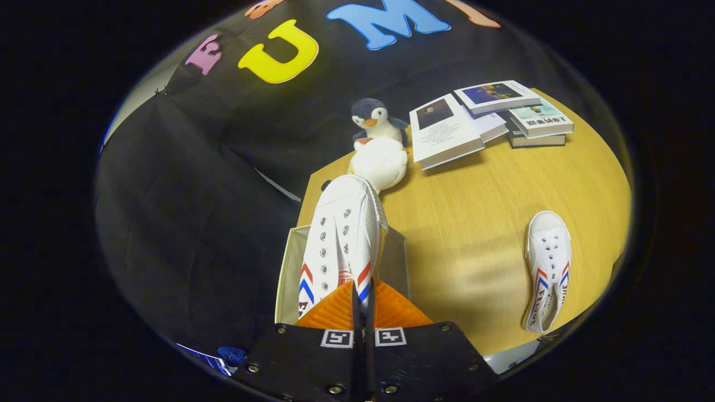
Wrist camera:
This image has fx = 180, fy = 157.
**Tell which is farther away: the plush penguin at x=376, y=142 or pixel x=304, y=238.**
The plush penguin at x=376, y=142.

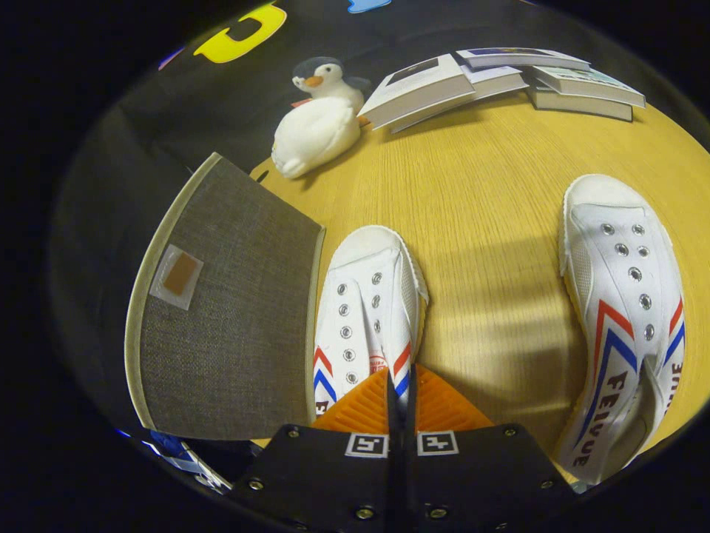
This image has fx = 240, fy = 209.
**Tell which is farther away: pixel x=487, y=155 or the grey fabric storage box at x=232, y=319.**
Pixel x=487, y=155.

